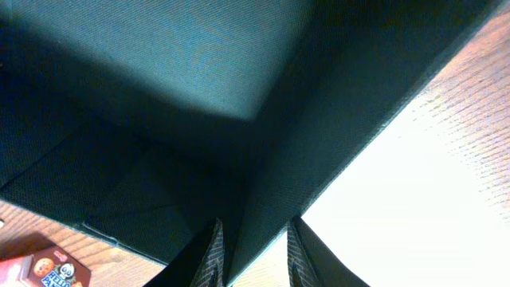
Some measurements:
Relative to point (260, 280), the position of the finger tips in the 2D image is higher.
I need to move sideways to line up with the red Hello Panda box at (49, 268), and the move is 23 cm left.
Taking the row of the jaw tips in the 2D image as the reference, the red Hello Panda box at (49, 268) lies below it.
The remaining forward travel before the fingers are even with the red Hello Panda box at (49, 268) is 13 cm.
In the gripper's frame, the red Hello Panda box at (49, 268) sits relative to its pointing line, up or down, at 18 cm down.
